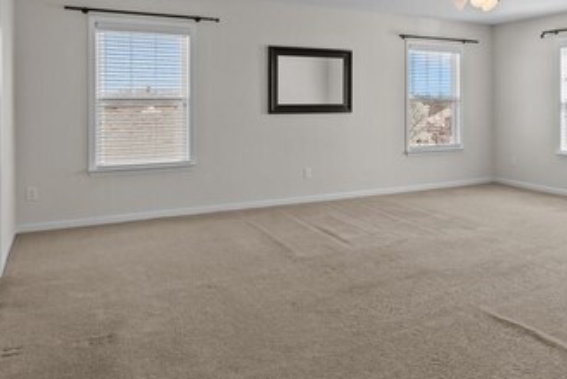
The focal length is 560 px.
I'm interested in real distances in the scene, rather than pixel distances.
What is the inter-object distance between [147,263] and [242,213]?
195 centimetres

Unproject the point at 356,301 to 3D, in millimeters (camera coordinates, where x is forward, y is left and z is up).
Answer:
(3551, -476, -702)

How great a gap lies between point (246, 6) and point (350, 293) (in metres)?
4.03

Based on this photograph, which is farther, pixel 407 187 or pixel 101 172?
pixel 407 187

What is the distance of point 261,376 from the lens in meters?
2.69

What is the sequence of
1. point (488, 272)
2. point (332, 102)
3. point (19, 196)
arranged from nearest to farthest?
point (488, 272)
point (19, 196)
point (332, 102)

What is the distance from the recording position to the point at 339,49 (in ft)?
22.9

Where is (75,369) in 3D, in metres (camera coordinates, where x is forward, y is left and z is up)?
(2.91, 0.95, -0.83)

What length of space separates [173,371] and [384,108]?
5268 millimetres

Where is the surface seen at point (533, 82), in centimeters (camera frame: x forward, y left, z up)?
(727, -348, 149)

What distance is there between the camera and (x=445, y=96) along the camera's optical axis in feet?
25.5

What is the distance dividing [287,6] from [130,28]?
1.81 meters

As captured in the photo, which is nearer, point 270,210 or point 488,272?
point 488,272

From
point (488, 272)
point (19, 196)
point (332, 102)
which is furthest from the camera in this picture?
point (332, 102)

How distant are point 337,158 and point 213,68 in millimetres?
1916

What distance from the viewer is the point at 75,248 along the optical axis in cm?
522

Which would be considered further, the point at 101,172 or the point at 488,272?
the point at 101,172

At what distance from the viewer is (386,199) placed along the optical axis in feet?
23.1

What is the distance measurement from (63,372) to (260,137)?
4193mm

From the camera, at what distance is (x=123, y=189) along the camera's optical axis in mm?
6234

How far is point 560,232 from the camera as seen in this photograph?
5.02 metres

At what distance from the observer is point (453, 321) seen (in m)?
3.14

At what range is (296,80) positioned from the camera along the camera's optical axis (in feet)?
22.4
